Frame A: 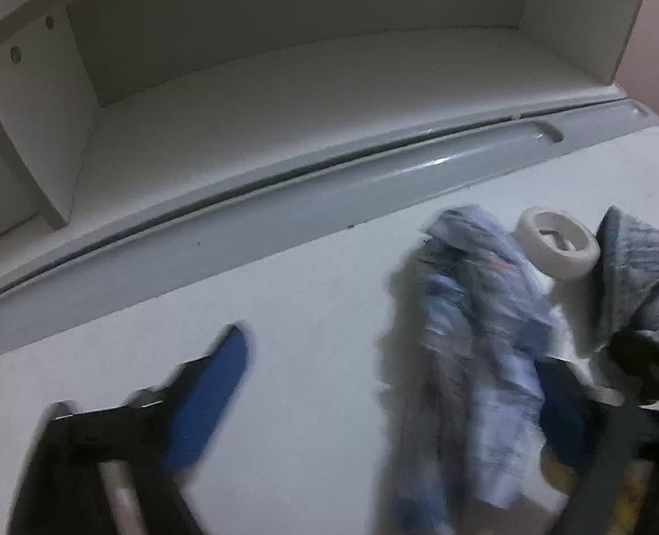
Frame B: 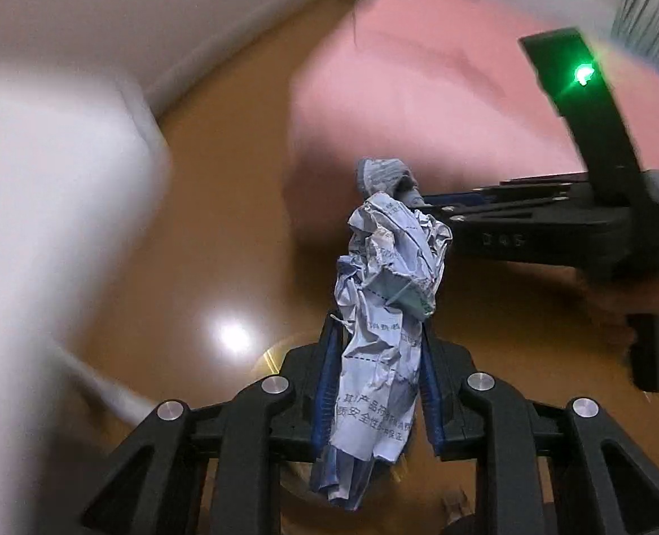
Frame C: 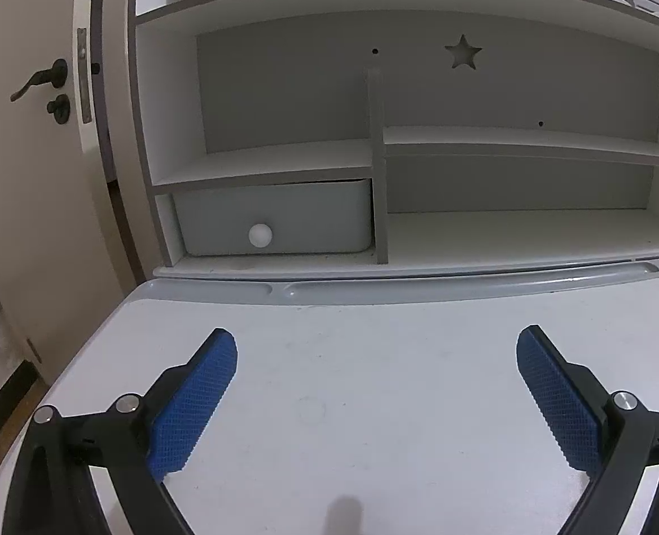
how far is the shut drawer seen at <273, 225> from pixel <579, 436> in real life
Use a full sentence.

Measured point to point, pixel <579, 436> and the shut drawer seen at <273, 225> are 14.1 inches apart.

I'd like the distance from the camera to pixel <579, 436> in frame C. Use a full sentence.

The camera is separated from pixel <579, 436> in frame C by 2.3 inches.

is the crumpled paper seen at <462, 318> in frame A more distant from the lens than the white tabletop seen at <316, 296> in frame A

No.

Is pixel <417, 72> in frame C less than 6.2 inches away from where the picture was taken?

No.

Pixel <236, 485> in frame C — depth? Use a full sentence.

Seen from the camera, pixel <236, 485> in frame C lies at a depth of 6.7 inches.

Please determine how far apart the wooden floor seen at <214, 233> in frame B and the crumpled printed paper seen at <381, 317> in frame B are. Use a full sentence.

Going straight from the wooden floor seen at <214, 233> in frame B to the crumpled printed paper seen at <381, 317> in frame B covers 31.5 inches.

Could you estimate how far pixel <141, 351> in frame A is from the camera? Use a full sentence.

The distance between the camera and pixel <141, 351> in frame A comes out to 4.8 inches.

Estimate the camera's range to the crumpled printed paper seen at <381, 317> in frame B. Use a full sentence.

From where the picture was taken, the crumpled printed paper seen at <381, 317> in frame B is about 4.0 inches away.

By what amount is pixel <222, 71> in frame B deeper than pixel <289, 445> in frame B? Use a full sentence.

Taking pixel <289, 445> in frame B as the reference, pixel <222, 71> in frame B is farther away by 42.6 inches.

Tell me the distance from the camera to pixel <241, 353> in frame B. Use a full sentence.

In camera coordinates, pixel <241, 353> in frame B has a depth of 28.4 inches.

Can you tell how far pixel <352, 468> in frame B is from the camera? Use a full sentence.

Along the camera's viewing axis, pixel <352, 468> in frame B is 3.4 inches out.

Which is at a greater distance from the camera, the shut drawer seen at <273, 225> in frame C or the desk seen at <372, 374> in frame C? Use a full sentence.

Of the shut drawer seen at <273, 225> in frame C and the desk seen at <372, 374> in frame C, the one with the larger depth is the shut drawer.

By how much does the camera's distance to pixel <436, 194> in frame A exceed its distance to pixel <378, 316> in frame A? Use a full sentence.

The offset in depth of pixel <436, 194> in frame A relative to pixel <378, 316> in frame A is 1.2 inches.

